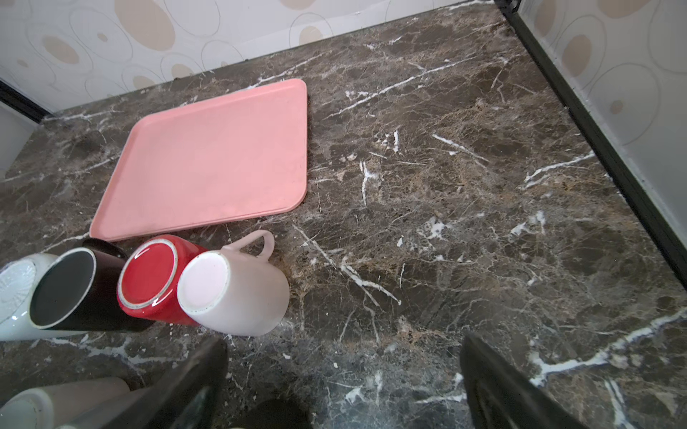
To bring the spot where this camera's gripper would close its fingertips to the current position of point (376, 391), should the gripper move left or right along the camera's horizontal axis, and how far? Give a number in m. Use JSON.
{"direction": "right", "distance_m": 0.034}

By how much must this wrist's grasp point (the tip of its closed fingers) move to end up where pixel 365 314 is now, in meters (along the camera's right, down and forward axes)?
(0.025, 0.058, 0.179)

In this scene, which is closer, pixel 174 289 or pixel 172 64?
pixel 174 289

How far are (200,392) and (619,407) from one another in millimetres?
324

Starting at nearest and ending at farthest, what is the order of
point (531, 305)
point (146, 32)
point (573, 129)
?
point (531, 305), point (573, 129), point (146, 32)

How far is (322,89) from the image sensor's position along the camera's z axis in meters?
0.45

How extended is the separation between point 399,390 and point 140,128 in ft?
2.10

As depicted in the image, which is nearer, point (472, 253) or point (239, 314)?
point (239, 314)

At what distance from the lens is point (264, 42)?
0.56 meters

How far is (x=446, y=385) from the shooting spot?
0.23m

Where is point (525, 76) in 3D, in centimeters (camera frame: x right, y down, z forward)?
(28.1, -19.5, 36.7)

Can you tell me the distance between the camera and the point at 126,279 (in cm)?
25.5

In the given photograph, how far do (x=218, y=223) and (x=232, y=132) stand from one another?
0.18 m

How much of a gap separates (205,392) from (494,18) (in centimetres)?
62.0

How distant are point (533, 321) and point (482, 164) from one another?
0.18 meters

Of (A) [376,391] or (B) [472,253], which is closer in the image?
(A) [376,391]

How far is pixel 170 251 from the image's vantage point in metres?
0.26

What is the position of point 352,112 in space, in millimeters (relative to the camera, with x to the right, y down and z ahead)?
(17, -160, 411)

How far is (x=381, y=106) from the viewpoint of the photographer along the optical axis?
1.324ft

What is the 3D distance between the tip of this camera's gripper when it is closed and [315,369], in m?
0.20

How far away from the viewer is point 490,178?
0.31m

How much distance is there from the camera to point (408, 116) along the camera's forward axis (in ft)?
1.26

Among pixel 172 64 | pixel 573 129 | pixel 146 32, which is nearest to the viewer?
pixel 573 129

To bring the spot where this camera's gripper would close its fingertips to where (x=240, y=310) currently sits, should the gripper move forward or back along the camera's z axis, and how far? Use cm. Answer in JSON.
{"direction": "forward", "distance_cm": 13.0}

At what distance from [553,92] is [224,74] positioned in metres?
0.62

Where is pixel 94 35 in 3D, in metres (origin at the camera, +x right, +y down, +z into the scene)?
(-0.545, -0.363, 0.526)

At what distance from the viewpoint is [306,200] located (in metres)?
0.35
